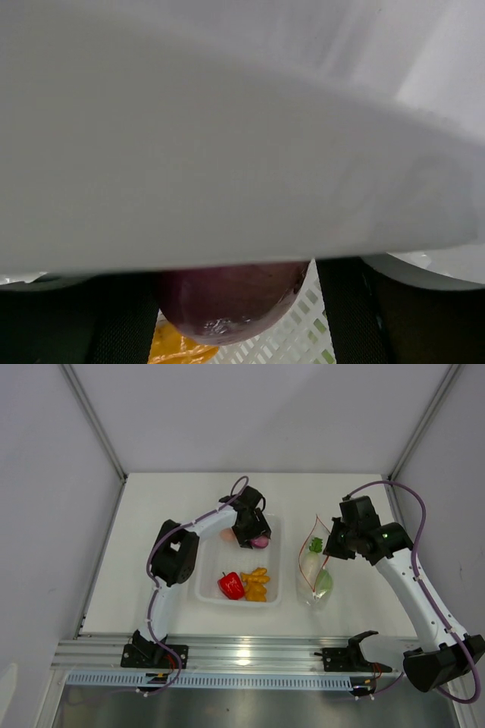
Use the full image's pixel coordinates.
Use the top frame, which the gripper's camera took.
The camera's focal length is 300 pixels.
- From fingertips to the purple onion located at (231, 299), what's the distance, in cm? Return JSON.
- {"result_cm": 6.3}
